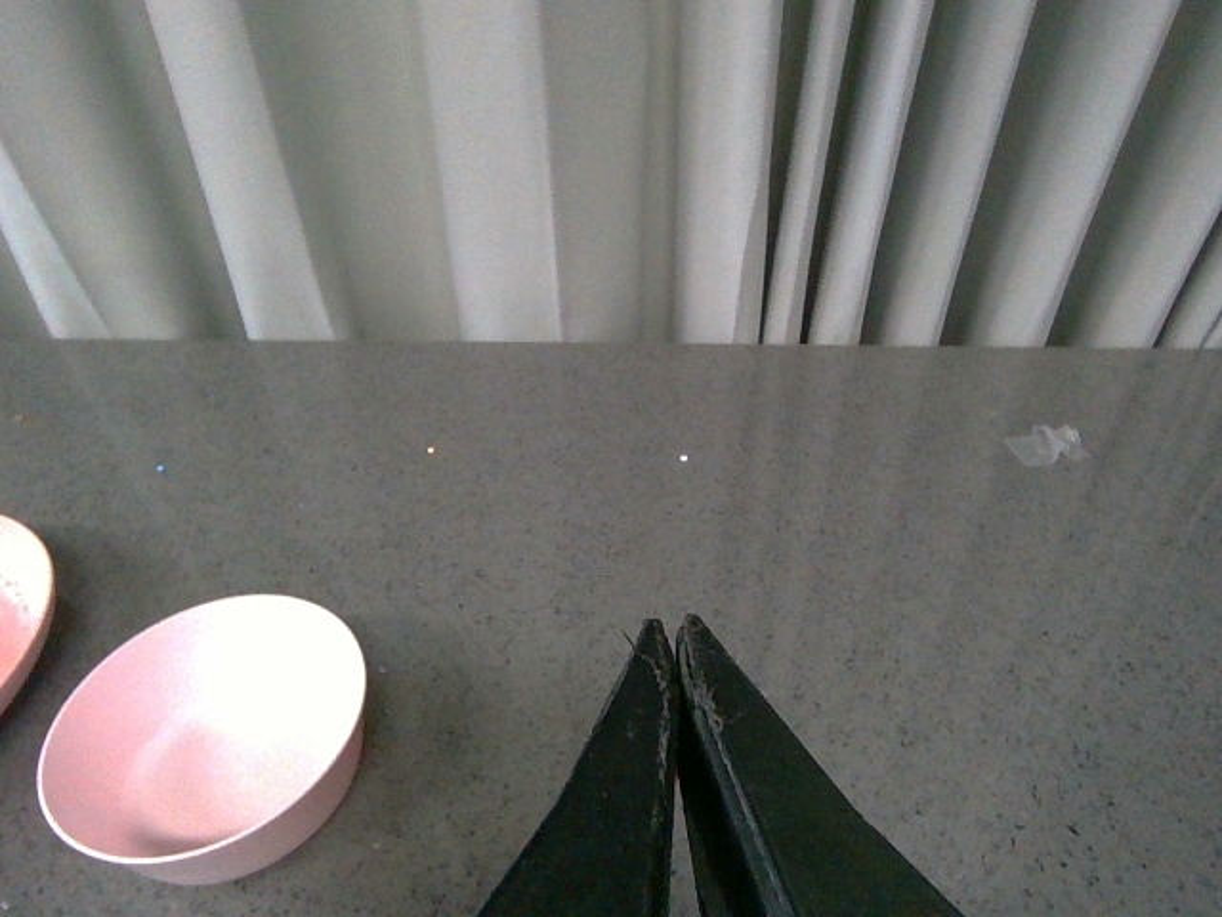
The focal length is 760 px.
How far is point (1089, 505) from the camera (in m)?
0.48
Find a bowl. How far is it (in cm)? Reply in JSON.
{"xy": [201, 753], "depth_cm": 33.1}
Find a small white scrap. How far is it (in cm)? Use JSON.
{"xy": [1037, 449], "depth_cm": 52.6}
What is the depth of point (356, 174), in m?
0.59
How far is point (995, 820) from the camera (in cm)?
30.8
